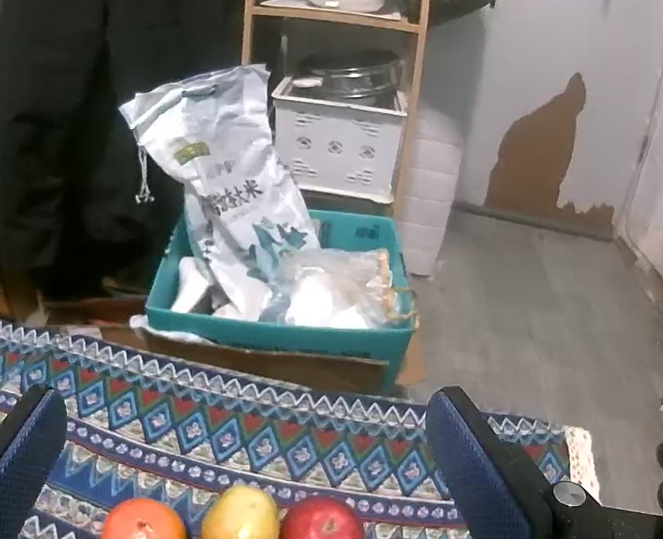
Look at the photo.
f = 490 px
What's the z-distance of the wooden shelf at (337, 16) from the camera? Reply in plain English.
Around 71.6 centimetres.

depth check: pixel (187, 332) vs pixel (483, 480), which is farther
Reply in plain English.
That's pixel (187, 332).

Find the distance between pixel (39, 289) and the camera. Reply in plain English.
It's roughly 95.9 centimetres from the lens.

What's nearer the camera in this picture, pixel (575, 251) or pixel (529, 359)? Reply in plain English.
Pixel (529, 359), I think.

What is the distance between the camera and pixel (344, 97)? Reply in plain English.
Estimated at 84.3 centimetres.

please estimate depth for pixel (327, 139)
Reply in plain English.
It's 78.6 centimetres away.

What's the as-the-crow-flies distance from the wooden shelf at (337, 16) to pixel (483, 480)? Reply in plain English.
Roughly 77.2 centimetres.

